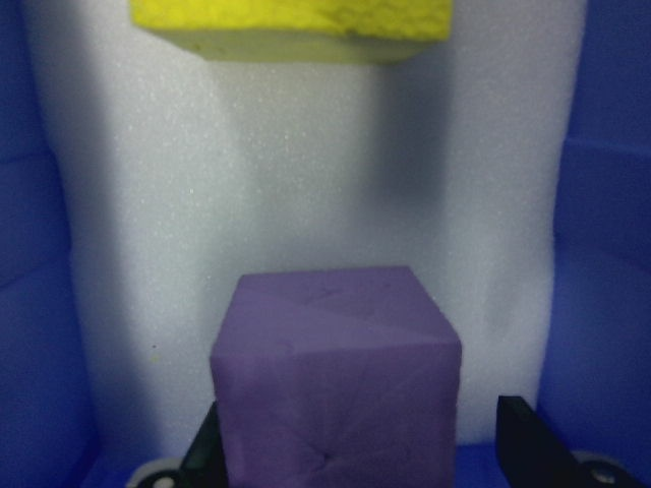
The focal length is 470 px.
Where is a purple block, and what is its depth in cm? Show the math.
Location: (335, 375)
Opposite edges: (213, 377), (459, 377)
Size in the image = 459 − 213 = 246 px
Real size ≈ 5.9 cm
Depth = focal length × real size / size in the image = 470 × 5.9 / 246 = 11.3 cm
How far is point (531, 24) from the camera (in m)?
0.148
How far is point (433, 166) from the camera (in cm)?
16.0
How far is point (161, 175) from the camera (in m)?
0.157
